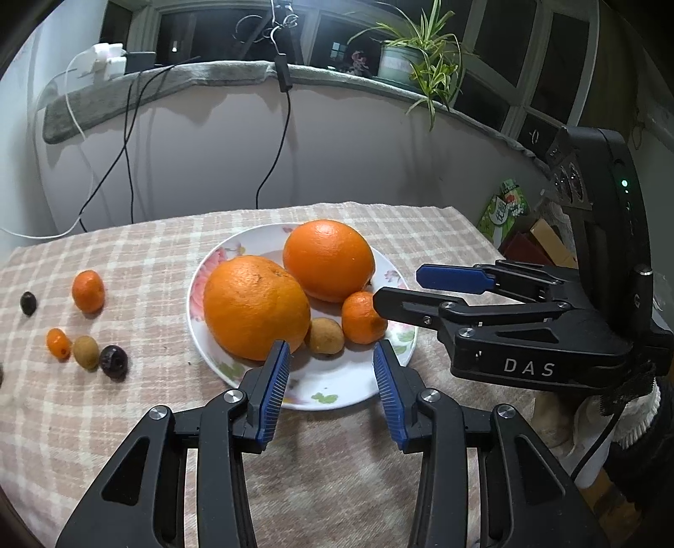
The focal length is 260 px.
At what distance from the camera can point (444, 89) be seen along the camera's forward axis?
1.004 feet

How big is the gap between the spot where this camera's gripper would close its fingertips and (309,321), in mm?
38

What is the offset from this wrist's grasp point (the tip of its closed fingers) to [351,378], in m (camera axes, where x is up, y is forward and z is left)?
(-0.030, 0.032, -0.014)

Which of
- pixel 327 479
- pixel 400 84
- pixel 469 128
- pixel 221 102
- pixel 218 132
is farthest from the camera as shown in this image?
pixel 469 128

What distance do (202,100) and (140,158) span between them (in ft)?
0.477

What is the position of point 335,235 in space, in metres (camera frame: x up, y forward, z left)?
(0.033, 0.193, -0.002)

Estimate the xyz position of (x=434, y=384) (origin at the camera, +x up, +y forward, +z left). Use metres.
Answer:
(-0.085, 0.188, -0.085)

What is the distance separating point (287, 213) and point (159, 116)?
0.285m

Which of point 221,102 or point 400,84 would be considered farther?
point 400,84

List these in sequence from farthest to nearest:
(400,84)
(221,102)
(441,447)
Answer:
(400,84) > (221,102) > (441,447)

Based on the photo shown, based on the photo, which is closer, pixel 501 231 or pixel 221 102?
pixel 221 102

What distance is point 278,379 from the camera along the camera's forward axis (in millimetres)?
92

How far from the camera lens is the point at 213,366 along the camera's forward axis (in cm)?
13.5

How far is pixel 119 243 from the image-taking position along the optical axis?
22.3 cm

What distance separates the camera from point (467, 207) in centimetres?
70.6

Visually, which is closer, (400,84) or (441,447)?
(441,447)

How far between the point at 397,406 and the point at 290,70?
1.471ft

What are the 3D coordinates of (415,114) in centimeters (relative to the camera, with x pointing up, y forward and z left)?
(34.4, 43.7, -17.4)

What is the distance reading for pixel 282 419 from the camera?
0.485ft

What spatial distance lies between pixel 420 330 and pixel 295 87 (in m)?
0.406

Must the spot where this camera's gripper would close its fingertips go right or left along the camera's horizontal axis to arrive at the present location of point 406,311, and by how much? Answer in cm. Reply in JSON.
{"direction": "right", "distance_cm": 3.8}

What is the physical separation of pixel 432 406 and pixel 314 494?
4.32 inches

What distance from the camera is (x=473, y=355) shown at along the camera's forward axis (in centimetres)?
8.2

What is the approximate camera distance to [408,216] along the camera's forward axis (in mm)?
392

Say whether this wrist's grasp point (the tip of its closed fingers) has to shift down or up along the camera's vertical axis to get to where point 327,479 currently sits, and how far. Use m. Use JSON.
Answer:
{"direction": "down", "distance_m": 0.088}

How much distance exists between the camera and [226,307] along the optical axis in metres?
0.131
